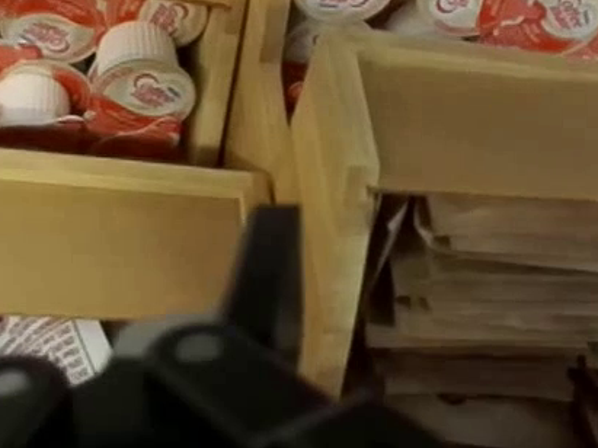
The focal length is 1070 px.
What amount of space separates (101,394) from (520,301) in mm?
174

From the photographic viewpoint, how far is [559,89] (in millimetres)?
279

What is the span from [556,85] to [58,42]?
18.7cm

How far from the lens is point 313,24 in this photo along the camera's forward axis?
0.35 metres

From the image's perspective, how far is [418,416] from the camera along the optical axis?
31.0 centimetres

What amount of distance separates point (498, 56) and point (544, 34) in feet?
0.32

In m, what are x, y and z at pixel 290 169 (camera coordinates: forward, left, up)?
(0.308, 0.002, 0.016)

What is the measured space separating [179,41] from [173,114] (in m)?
0.03

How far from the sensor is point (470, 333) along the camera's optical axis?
10.96 inches

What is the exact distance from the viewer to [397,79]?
26.7 cm

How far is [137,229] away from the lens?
28.8 cm

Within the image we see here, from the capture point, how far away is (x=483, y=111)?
266 millimetres

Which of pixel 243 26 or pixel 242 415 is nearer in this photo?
pixel 242 415

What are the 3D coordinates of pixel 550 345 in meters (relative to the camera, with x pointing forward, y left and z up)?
(0.288, -0.068, -0.033)

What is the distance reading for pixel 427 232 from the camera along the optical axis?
252 millimetres

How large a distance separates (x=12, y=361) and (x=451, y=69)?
18.3 cm

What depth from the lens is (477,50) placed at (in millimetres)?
277

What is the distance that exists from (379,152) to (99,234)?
0.08m

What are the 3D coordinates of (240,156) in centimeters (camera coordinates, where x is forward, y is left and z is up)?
(36.7, 1.9, 2.3)
